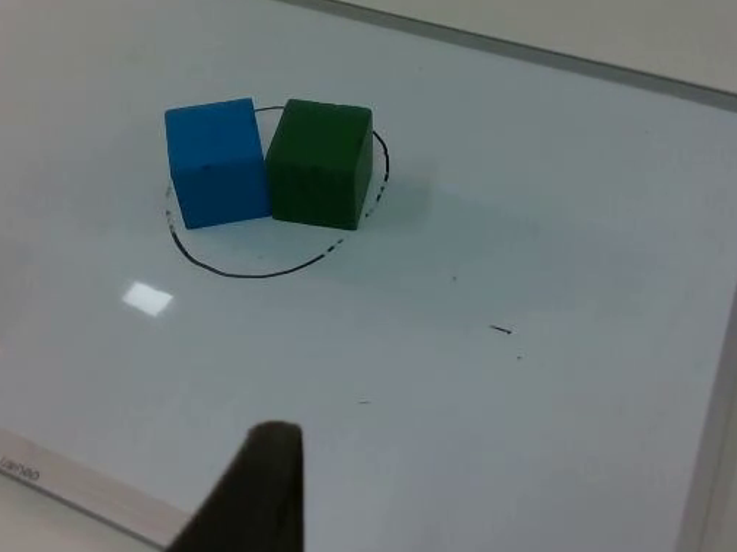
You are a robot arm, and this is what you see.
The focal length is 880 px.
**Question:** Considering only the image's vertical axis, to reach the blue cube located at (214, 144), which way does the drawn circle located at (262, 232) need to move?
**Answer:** up

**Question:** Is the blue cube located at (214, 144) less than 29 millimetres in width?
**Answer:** No.

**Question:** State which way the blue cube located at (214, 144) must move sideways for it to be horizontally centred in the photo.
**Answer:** right

